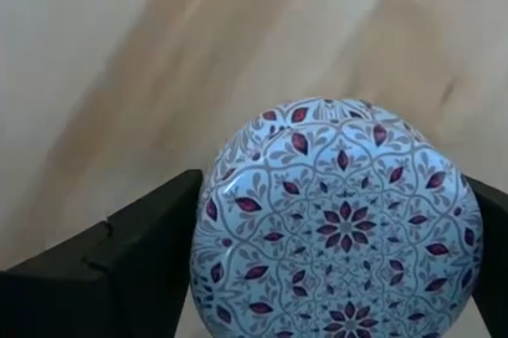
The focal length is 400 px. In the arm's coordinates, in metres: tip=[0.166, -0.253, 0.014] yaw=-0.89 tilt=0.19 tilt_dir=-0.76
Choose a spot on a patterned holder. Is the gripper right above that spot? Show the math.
Patterned holder: pixel (337, 216)
Going straight down, the gripper lands at: (324, 188)
Error right in the picture ≈ -0.004 m
Error up in the picture ≈ 0.007 m, ignoring height (the point only appears below the landing spot because of the viewpoint)
Picture right, in the arm's axes = (cos(yaw), sin(yaw)) = (cos(-0.89), sin(-0.89)) = (0.629, -0.777)
Picture up, in the arm's axes = (-sin(yaw), cos(yaw)) = (0.777, 0.629)
Move = error right * picture right + error up * picture up = -0.004 * (0.629, -0.777) + 0.007 * (0.777, 0.629) = (0.003, 0.008) m
Goal = tip + move = (0.166, -0.253) + (0.003, 0.008) = (0.169, -0.245) m
Distance to move = sqrt(0.003^2 + 0.008^2) = 0.009 m
Lined up (within 0.02 m)? 0.009 < 0.02, so yes
